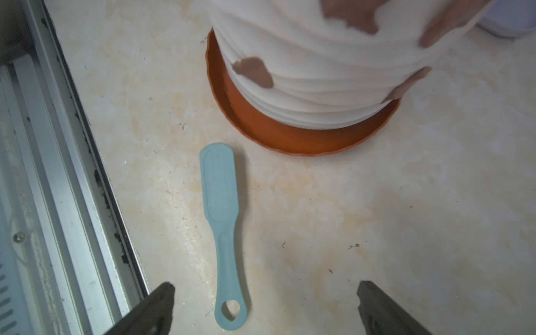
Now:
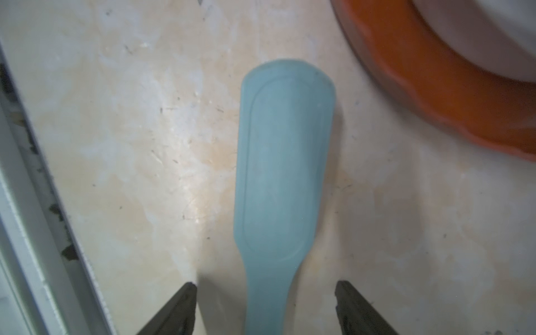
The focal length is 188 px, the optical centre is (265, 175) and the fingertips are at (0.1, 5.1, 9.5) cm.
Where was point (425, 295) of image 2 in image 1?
[310, 232]
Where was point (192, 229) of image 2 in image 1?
[187, 223]
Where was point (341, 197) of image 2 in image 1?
[255, 192]
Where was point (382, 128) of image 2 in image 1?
[267, 158]
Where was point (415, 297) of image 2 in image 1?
[306, 234]
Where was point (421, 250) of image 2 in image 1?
[301, 209]
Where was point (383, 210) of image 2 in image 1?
[277, 194]
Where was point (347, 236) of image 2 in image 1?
[263, 210]
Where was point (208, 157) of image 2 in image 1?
[192, 187]
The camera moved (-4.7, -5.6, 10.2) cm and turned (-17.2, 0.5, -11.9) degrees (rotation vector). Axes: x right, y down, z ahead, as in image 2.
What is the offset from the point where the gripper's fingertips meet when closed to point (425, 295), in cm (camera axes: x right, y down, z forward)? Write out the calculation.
In image 1: (310, 232)
Lens distortion: small
Corrected for the turn = (310, 232) rotated by (17.2, -0.5, 11.9) degrees = (300, 182)
Parallax in x = 300 − 425 = -125 px
Pixels from centre = 300 − 265 = 35 px
Depth = (focal length × move right − pixels from centre × move ahead) ÷ parallax = (188 × (-4.7) − 35 × 10.2) ÷ (-125) = (-883.6 − 357) ÷ (-125) = -1240.6 ÷ (-125) = 9.9 cm
Right of the camera ≈ 8.5 cm
Down from the camera ≈ 5.9 cm
Offset = (right, down, depth) − fingertips = (8.5, 5.9, 9.9) − (0.1, 5.1, 9.5) = (8.4, 0.8, 0.4) cm
Would closing now pinch that exact spot? no
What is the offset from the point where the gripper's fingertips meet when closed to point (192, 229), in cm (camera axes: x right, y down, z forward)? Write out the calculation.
In image 1: (187, 223)
Lens distortion: small
Corrected for the turn = (187, 223) rotated by (17.2, -0.5, 11.9) degrees = (184, 149)
Parallax in y = 149 − 229 = -80 px
Pixels from centre = 149 − 175 = -26 px
Depth = (focal length × move down − pixels from centre × move ahead) ÷ parallax = (188 × (-5.6) − (-26) × 10.2) ÷ (-80) = (-1052.8 − (-265.2)) ÷ (-80) = -787.6 ÷ (-80) = 9.8 cm
Right of the camera ≈ -3.8 cm
Down from the camera ≈ 2.6 cm
Offset = (right, down, depth) − fingertips = (-3.8, 2.6, 9.8) − (0.1, 5.1, 9.5) = (-3.9, -2.5, 0.3) cm
Would closing now pinch that exact spot? no
